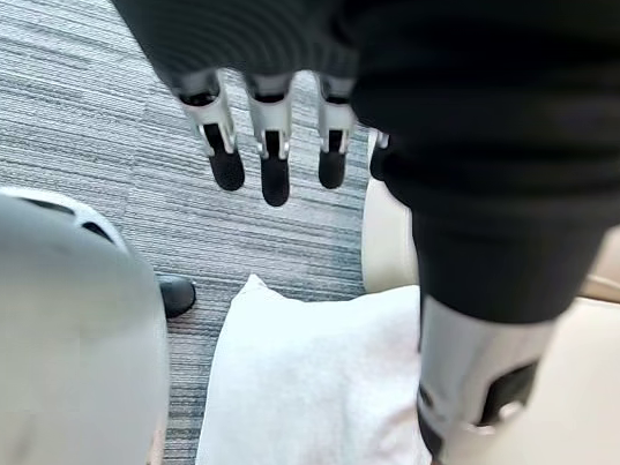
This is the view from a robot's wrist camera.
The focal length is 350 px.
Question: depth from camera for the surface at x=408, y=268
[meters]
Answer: 0.453

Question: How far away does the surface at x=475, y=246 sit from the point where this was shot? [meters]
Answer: 0.061

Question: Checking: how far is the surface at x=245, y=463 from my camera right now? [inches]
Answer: 14.1

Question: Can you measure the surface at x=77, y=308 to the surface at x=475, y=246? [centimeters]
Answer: 14.0

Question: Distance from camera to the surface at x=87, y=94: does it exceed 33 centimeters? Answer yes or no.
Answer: yes

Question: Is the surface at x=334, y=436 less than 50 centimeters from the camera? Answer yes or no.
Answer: yes

